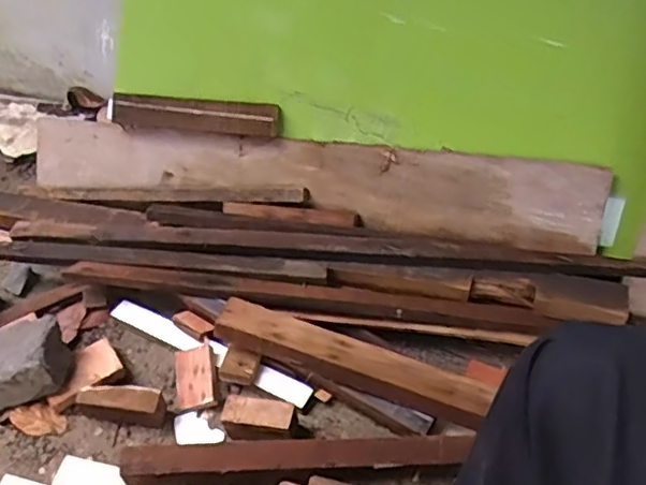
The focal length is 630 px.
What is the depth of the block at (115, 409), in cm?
88.4
